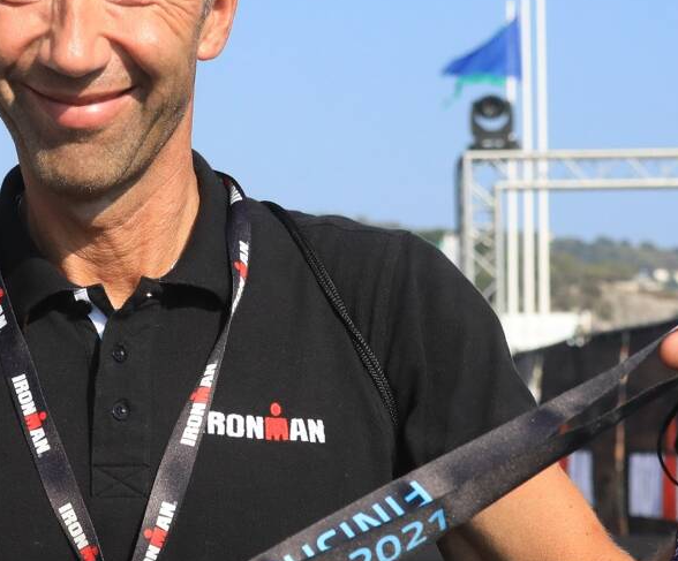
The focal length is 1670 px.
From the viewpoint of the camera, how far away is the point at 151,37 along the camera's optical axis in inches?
70.3

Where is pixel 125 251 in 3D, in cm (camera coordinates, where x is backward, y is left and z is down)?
(-188, 24, -3)

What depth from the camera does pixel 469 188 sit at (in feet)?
103

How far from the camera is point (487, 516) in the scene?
1845 mm

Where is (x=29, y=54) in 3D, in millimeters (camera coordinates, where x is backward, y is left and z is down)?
(-1767, 329, -241)

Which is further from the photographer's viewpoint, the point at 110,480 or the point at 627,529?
the point at 627,529

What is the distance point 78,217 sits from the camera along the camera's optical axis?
1.85 meters

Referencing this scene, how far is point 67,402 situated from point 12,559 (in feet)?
0.62

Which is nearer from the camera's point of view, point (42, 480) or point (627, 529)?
point (42, 480)

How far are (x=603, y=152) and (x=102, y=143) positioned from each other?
31.6 m

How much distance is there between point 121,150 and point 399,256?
1.14 ft

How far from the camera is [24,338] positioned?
71.6 inches

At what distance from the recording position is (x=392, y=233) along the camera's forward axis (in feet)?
6.37

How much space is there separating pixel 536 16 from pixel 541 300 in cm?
1148

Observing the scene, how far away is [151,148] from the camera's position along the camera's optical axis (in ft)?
5.98

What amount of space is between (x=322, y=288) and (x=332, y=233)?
78mm

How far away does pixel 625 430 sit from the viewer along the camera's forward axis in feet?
53.1

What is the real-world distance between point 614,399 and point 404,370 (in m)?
0.25

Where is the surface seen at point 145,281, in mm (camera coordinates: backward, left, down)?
(-1845, 214, 1)

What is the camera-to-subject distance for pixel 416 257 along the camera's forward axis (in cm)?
192
